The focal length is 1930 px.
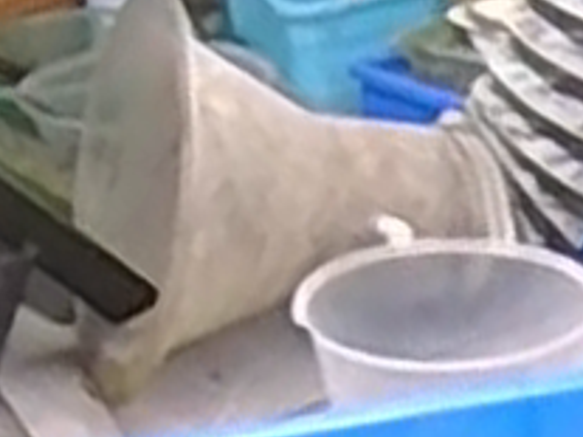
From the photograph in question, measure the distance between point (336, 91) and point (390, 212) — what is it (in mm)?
328

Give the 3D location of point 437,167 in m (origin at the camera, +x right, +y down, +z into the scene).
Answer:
(0.078, -0.027, 1.044)

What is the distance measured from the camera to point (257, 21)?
4.630ft

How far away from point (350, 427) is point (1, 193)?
255 mm

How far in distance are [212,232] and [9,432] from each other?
5.90 inches

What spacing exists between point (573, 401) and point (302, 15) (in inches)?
20.58

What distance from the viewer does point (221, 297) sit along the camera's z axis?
3.218 feet

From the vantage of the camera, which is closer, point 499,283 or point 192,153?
point 192,153

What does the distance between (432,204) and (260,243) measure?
0.107 m

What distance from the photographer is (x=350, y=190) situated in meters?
1.010

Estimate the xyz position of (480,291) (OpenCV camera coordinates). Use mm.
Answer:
(100, 39, 1054)

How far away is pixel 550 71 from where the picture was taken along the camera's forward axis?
1.014m

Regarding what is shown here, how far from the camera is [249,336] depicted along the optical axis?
1.056m

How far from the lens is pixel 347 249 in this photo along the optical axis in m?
1.011

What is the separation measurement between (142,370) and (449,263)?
0.181 m

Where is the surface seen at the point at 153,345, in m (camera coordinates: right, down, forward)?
(-0.069, 0.063, 0.971)

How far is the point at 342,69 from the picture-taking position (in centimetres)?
134.0

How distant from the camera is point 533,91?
3.366 feet

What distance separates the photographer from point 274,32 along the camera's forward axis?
1340mm
